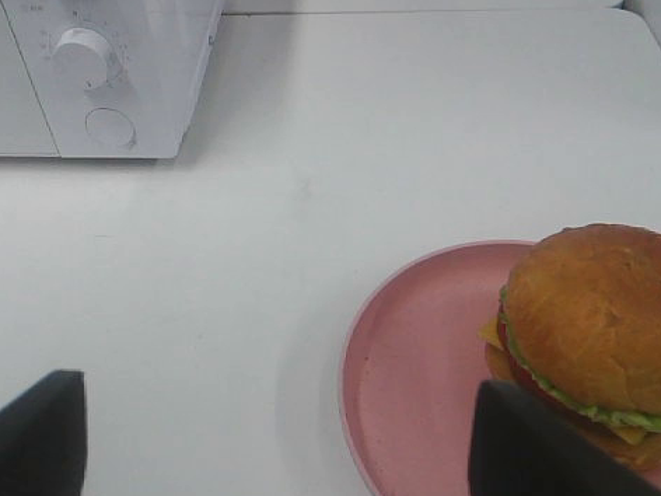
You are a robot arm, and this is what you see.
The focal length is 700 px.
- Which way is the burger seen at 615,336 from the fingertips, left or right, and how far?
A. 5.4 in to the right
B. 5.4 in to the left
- A
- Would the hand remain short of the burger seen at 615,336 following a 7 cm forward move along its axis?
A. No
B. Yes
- B
